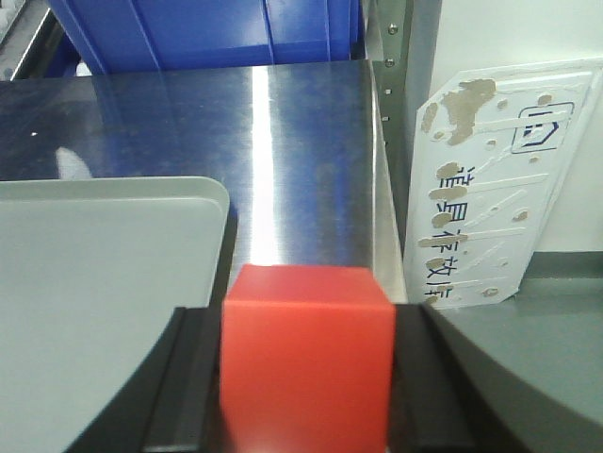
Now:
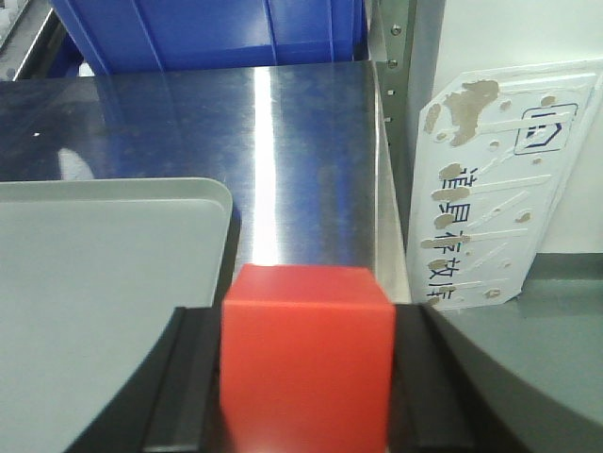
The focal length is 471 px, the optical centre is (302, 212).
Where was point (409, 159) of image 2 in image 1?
[406, 159]
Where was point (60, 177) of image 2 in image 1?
[58, 177]
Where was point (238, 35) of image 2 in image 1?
[236, 34]
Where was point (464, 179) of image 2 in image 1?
[462, 178]
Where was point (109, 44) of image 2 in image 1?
[106, 44]
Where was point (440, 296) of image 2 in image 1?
[438, 295]
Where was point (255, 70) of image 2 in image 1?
[253, 69]
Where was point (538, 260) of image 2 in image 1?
[535, 259]
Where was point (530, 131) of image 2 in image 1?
[527, 130]
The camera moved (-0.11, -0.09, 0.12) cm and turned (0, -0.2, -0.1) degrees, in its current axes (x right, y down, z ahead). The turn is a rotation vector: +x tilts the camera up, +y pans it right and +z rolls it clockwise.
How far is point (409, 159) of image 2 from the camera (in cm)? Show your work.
Match in image 1: (406, 159)
Lens distortion: small
With the camera's turn undone = (406, 159) rotated by (0, 0.2, 0.1) degrees = (408, 159)
Disparity in x = 408 - 409 = -1 px, too small to triangulate
Depth by eye ≈ 88.4 cm
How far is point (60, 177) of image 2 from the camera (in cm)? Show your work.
Match in image 1: (58, 177)
Lens distortion: small
With the camera's turn undone = (58, 177) rotated by (0, 0.2, 0.1) degrees = (60, 177)
Disparity in x = 60 - 60 = 0 px, too small to triangulate
Depth by eye ≈ 42.7 cm
